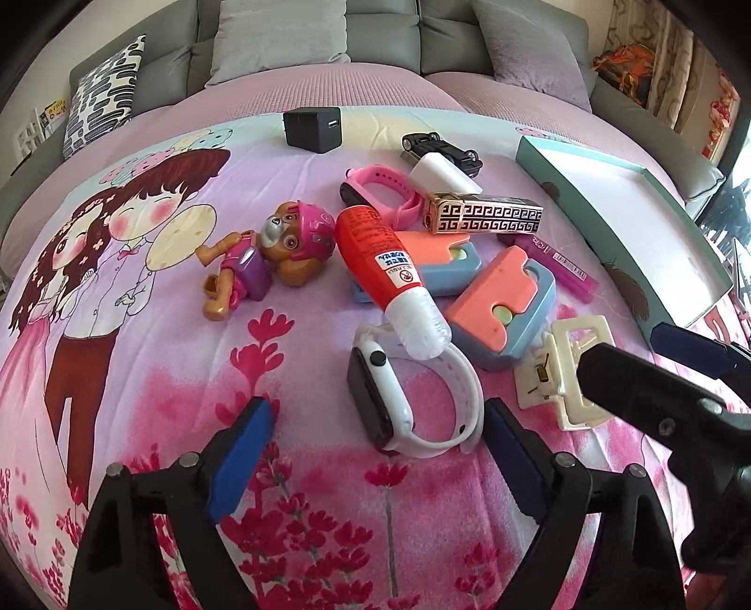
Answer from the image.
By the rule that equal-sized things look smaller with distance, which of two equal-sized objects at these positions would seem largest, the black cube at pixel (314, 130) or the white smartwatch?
the white smartwatch
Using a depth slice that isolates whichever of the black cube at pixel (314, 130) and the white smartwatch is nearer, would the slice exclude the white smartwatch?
no
